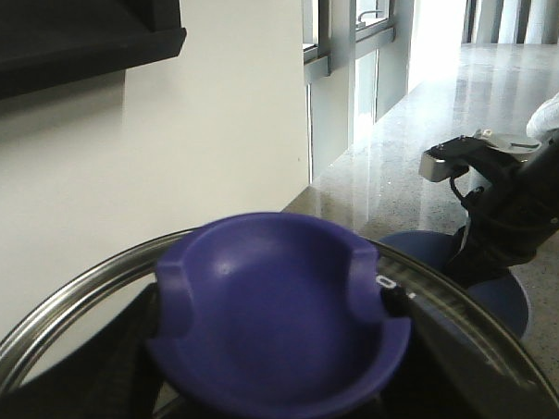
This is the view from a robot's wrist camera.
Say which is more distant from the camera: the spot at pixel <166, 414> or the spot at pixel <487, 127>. spot at pixel <487, 127>
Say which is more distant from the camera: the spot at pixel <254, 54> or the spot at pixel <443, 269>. spot at pixel <254, 54>
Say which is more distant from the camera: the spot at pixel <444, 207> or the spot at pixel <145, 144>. spot at pixel <444, 207>
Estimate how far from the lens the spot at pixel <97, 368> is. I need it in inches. 2.9
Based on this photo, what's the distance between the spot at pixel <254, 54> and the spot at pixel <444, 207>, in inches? 15.5
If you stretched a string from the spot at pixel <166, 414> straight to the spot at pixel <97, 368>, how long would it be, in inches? 1.2
